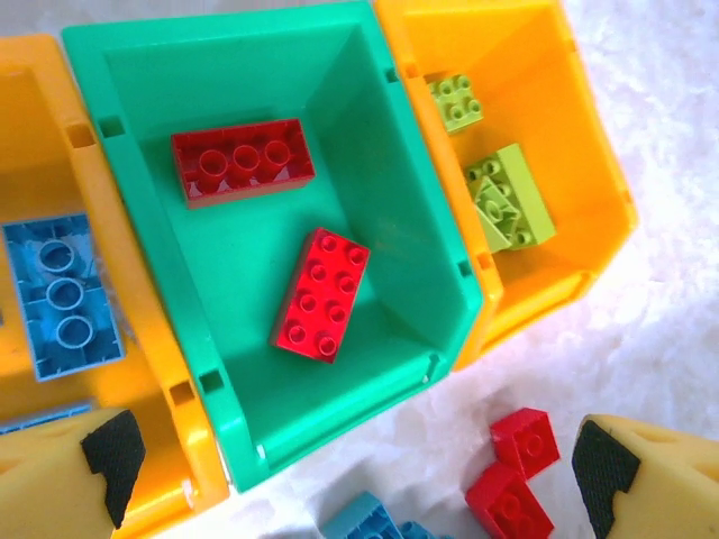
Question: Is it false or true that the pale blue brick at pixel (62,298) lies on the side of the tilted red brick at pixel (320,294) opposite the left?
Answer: False.

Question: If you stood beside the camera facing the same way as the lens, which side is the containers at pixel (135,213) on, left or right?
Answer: Left.

